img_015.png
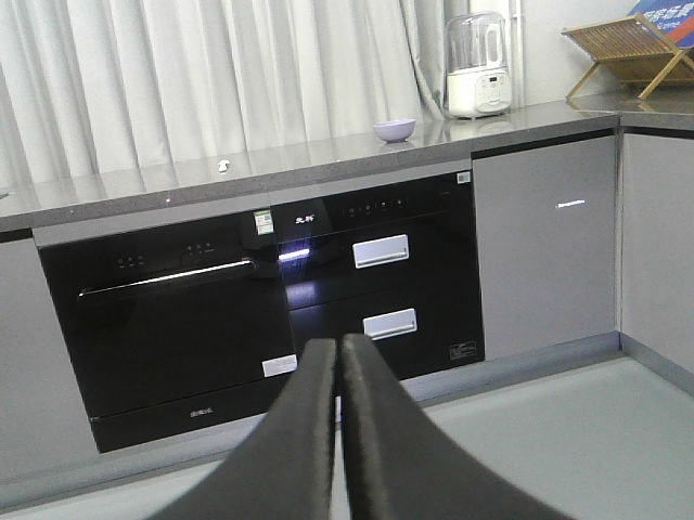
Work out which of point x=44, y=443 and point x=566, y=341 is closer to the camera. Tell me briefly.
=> Point x=44, y=443.
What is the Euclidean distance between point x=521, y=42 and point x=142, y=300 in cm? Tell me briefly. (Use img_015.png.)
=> About 163 centimetres.
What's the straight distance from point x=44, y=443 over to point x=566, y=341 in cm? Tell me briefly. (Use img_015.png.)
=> Around 162 centimetres, point to point.
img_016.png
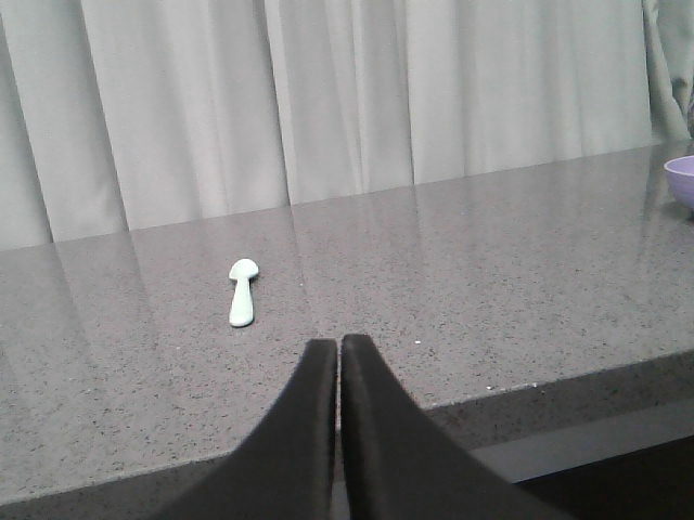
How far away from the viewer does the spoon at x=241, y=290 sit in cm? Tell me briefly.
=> Around 55 centimetres.
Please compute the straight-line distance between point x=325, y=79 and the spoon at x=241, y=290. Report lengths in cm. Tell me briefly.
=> 50 centimetres
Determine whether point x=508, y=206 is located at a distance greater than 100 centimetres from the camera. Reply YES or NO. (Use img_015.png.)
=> YES
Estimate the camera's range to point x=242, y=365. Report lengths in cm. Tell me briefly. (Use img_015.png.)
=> Roughly 158 centimetres.
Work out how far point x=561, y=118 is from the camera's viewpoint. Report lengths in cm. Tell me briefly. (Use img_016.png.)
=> Maybe 101 centimetres.
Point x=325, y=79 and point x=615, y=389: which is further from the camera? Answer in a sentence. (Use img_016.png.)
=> Point x=325, y=79 is further.
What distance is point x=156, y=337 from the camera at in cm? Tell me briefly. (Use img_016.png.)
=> Approximately 49 centimetres.
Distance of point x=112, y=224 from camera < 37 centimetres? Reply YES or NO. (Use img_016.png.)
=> NO
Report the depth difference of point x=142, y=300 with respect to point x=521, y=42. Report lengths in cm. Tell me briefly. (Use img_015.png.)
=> Estimated -58 centimetres.
